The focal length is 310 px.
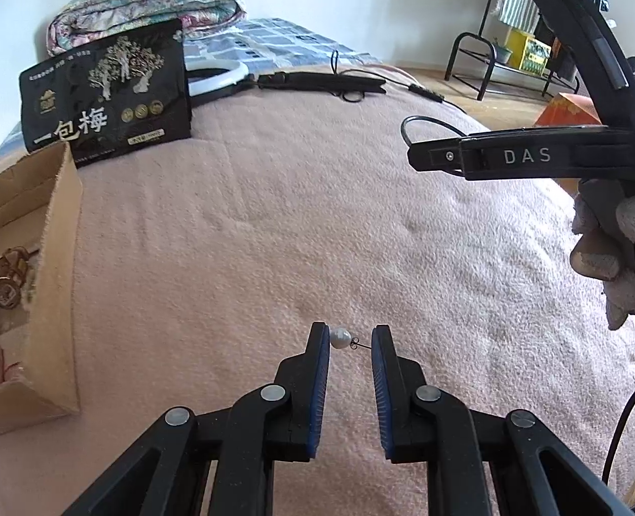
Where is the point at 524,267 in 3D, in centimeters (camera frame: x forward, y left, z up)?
(24.2, -18.9, -0.9)

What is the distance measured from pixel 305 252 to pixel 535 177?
0.551 feet

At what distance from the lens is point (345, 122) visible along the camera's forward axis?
38.7cm

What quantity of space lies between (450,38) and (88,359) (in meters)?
2.434

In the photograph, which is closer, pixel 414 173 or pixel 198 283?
pixel 198 283

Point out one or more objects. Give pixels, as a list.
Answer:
- cardboard box (61,259)
- pearl earring (342,338)

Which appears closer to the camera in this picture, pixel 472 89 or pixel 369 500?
pixel 369 500

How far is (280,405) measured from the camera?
0.076 m

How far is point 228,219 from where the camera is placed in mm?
255

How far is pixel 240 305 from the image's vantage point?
0.203 meters

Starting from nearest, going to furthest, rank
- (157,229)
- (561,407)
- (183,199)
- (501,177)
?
1. (501,177)
2. (561,407)
3. (157,229)
4. (183,199)

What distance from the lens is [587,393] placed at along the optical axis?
0.527 ft

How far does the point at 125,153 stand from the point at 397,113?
0.382 m

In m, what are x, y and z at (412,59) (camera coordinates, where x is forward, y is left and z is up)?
(1.723, -0.605, 1.341)

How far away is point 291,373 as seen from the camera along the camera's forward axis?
9.3 cm

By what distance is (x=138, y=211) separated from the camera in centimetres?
25.4

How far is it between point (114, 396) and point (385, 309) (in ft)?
0.631

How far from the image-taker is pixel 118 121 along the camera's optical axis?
0.959ft
